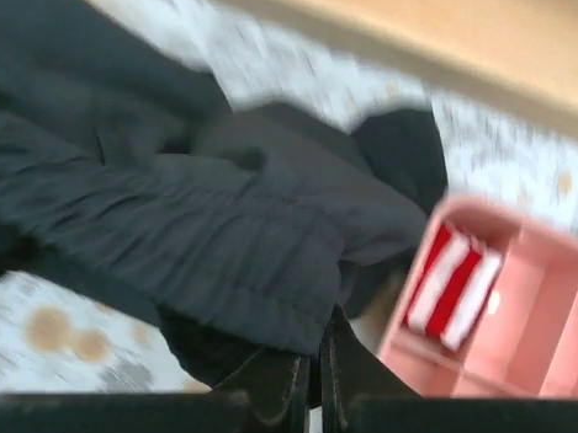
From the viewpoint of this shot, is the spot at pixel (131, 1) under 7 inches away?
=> No
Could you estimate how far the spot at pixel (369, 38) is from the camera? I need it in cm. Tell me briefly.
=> The spot at pixel (369, 38) sits 41.1 centimetres from the camera.
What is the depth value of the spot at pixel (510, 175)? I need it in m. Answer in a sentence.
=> The spot at pixel (510, 175) lies at roughly 0.422 metres from the camera.
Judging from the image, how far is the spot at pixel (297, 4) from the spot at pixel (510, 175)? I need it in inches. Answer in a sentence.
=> A straight line from the spot at pixel (297, 4) to the spot at pixel (510, 175) would be 9.3 inches long.
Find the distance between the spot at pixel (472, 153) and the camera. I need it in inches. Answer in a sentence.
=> The z-distance from the camera to the spot at pixel (472, 153) is 16.8 inches.
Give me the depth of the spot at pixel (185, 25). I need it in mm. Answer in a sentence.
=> The spot at pixel (185, 25) has a depth from the camera of 458 millimetres.
